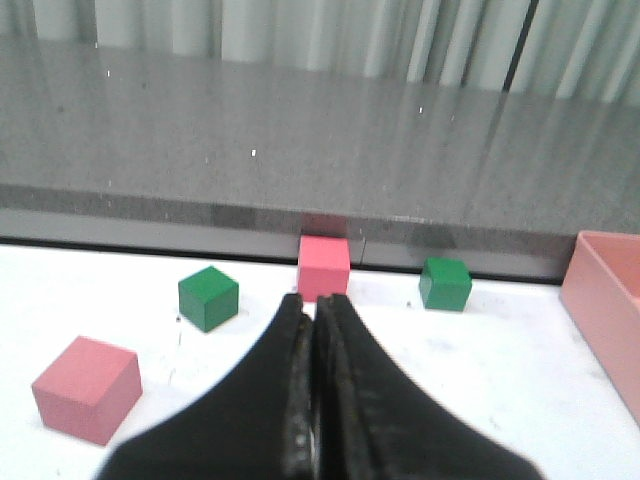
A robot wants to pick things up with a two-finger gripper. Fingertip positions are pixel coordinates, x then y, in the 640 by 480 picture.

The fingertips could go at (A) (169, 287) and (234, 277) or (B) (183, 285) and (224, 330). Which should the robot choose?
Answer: B

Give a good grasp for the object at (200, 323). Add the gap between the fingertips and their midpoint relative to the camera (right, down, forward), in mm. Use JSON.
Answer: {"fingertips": [[174, 310], [242, 298]], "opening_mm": 75, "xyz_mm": [-126, 97, 554]}

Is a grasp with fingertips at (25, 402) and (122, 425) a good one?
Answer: Yes

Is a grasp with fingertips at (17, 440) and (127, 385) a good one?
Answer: No

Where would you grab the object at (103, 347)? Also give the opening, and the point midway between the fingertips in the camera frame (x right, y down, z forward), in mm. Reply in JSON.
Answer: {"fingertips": [[34, 418], [146, 380]], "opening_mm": 90, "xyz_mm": [-197, 157, 428]}

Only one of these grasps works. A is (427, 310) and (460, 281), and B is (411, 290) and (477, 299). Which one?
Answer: B

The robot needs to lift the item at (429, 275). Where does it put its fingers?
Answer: [[416, 290], [472, 299]]

